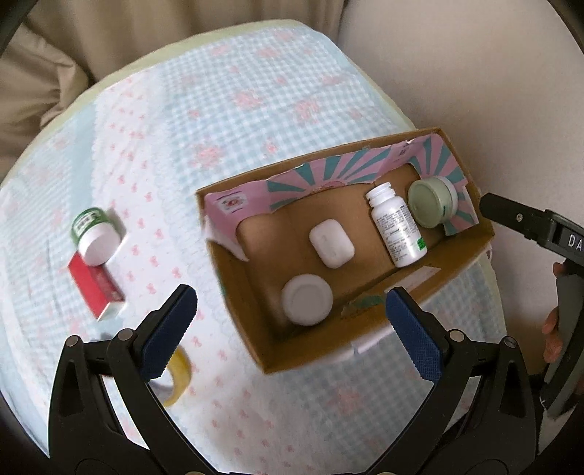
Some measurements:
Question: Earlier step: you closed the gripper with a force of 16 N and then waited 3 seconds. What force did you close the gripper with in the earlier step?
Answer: You closed the gripper with a force of 16 N.

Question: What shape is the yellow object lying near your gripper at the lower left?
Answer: A ring

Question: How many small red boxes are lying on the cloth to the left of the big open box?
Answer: One

Question: Of pixel column 288, row 92 and the green cream jar at column 433, row 201, which is a longer way from the camera?
Answer: pixel column 288, row 92

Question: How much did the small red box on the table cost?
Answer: Can't tell from the photo.

